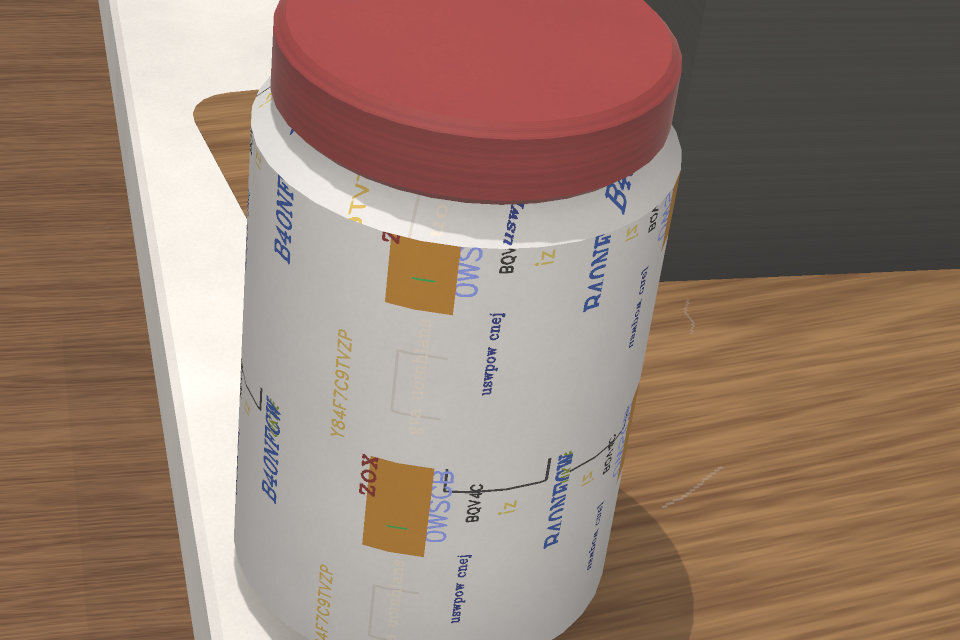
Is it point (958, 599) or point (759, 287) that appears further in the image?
point (759, 287)

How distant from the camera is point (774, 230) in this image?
47.5cm

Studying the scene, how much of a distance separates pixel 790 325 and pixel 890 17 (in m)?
0.08

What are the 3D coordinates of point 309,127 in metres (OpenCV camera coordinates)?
(-0.027, -0.031, 0.302)

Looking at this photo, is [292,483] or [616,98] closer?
[616,98]

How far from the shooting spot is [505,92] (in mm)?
297

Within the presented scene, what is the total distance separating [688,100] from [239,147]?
0.13m

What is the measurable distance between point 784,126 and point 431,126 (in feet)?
0.61

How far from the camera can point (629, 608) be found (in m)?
0.38

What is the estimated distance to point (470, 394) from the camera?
0.31 meters

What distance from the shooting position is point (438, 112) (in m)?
0.29

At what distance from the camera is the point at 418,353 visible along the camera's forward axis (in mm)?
310

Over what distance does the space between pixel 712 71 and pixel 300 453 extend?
161mm

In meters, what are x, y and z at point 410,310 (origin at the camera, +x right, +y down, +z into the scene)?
(-0.011, -0.002, 0.305)

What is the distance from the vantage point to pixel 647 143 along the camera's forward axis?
0.31m

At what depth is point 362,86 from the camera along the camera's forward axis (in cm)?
29.4

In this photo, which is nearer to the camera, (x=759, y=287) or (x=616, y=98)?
(x=616, y=98)
